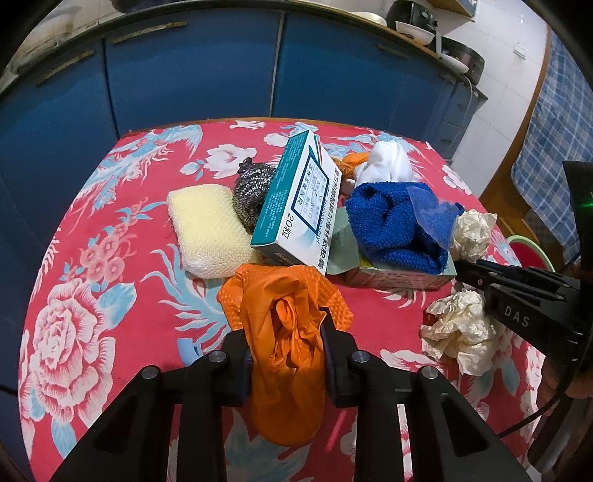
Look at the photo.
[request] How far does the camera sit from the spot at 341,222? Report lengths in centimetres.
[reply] 16.1 cm.
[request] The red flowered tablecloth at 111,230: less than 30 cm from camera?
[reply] Yes.
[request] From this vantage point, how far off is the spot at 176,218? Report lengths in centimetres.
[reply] 14.2 cm.
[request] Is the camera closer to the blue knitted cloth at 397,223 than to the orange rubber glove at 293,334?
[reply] No.
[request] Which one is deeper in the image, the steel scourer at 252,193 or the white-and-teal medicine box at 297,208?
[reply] The steel scourer.
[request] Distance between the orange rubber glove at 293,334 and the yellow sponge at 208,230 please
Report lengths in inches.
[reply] 3.4 in.
